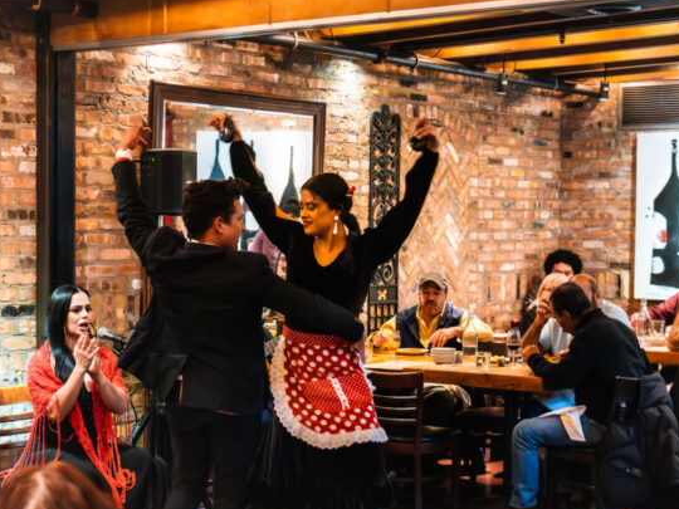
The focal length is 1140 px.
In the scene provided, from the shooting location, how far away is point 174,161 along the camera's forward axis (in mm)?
6447

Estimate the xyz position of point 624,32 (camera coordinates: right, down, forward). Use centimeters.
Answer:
(210, -164, 836)

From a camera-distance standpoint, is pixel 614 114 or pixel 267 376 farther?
pixel 614 114

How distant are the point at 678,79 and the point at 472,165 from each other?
2.11m

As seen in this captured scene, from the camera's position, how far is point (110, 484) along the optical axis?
450cm

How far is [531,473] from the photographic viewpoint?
19.2ft

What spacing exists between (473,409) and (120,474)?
2.86m

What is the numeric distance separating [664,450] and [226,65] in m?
3.69

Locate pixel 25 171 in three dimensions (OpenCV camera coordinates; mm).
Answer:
(-1670, -441, 6187)

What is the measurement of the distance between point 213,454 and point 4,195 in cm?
280

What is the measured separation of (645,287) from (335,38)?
413 cm

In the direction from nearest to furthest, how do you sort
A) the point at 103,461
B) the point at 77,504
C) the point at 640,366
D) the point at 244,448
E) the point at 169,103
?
the point at 77,504 → the point at 244,448 → the point at 103,461 → the point at 640,366 → the point at 169,103

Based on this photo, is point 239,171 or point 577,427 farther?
point 577,427

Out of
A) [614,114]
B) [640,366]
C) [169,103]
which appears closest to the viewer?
[640,366]

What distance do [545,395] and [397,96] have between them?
3.52 m

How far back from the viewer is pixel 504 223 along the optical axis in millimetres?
10153

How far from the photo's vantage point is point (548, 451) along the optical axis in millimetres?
5810

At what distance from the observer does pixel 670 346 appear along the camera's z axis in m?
7.16

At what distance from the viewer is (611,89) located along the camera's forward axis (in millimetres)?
10646

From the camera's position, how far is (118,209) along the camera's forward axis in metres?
4.03

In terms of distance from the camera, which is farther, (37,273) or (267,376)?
(37,273)

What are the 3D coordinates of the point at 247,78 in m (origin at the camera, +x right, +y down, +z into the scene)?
(-0.61, -1.16, 7.59)

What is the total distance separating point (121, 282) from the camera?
6734mm
